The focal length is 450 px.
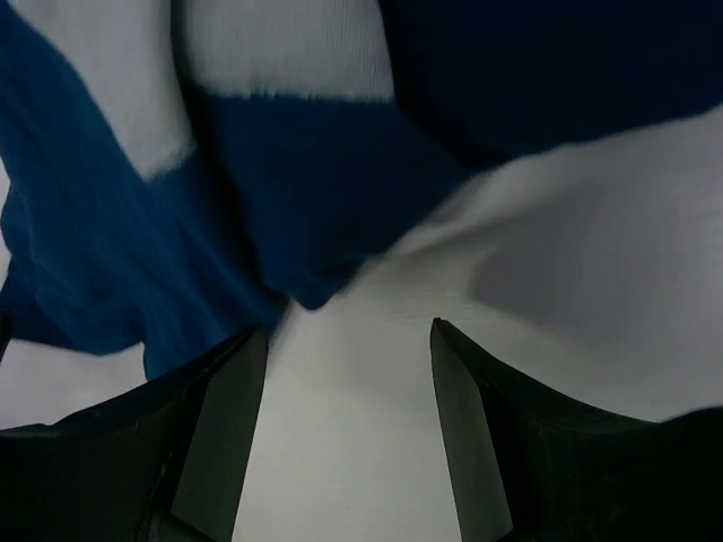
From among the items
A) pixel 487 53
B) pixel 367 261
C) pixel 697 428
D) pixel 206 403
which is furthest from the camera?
pixel 367 261

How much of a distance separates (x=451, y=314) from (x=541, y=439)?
4.16 inches

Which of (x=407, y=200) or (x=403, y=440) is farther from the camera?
(x=403, y=440)

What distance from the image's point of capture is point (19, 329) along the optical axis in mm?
308

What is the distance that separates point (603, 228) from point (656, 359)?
0.043m

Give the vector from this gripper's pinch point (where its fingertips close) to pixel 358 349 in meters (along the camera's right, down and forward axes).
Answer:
(0.003, 0.014, 0.046)

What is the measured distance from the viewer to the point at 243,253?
154 mm

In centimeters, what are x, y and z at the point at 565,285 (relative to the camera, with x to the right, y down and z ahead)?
(6.2, 0.3, 13.7)

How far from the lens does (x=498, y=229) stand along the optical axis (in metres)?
0.142

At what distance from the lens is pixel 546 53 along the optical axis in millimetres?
115

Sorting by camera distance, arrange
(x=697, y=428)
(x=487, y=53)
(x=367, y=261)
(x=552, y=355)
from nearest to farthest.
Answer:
(x=697, y=428), (x=487, y=53), (x=552, y=355), (x=367, y=261)

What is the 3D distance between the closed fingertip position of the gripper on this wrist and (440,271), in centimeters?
3.9

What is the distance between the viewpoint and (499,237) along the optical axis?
5.63 inches

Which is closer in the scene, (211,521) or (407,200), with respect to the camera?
(211,521)

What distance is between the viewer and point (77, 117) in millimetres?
156

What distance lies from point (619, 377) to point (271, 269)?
0.119 m

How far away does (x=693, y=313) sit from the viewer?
12.2 centimetres

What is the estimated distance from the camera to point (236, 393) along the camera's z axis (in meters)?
0.114

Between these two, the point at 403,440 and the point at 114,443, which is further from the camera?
the point at 403,440

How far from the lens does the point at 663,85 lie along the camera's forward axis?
10.6 centimetres

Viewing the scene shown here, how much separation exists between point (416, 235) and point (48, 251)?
0.192 metres

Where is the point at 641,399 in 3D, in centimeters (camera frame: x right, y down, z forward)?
(8.7, 3.9, 13.8)

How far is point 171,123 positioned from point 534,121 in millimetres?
101

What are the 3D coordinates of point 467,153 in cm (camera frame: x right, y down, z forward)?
(3.1, -3.6, 13.4)

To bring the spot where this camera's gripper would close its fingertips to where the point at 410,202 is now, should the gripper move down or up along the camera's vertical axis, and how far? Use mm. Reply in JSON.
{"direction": "up", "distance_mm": 41}

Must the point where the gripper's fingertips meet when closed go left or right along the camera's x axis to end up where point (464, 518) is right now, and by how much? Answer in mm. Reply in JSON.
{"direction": "right", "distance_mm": 30}

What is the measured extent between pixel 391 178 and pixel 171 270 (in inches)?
4.14
